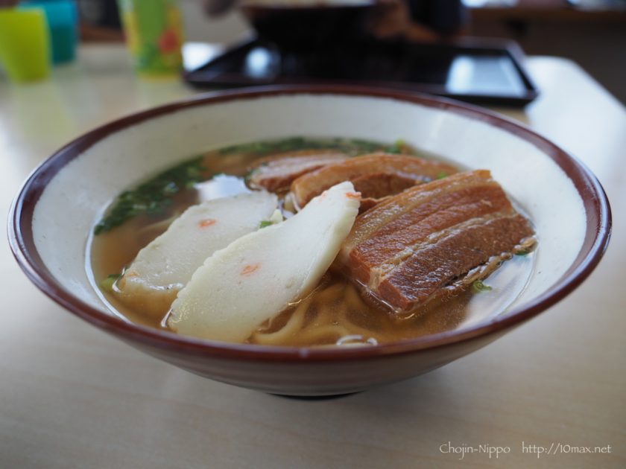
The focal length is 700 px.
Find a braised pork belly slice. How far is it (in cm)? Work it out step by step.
Position in the image: (431, 238)
Edge pixels: (348, 271), (512, 205)
Apparent size = √((512 - 348)² + (271 - 205)²) = 177 px
True size ≈ 6.1 cm
Depth = focal length · true size / apparent size = 700 · 6.1 / 177 = 24.1 cm
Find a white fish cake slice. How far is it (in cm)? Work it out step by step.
Position in the image: (265, 270)
Edge pixels: (180, 333), (359, 200)
Apparent size = √((359 - 180)² + (333 - 200)²) = 223 px
True size ≈ 7.0 cm
Depth = focal length · true size / apparent size = 700 · 7.0 / 223 = 22.0 cm
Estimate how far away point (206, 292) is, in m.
0.22
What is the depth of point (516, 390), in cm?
22.0
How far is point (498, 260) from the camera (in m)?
0.24
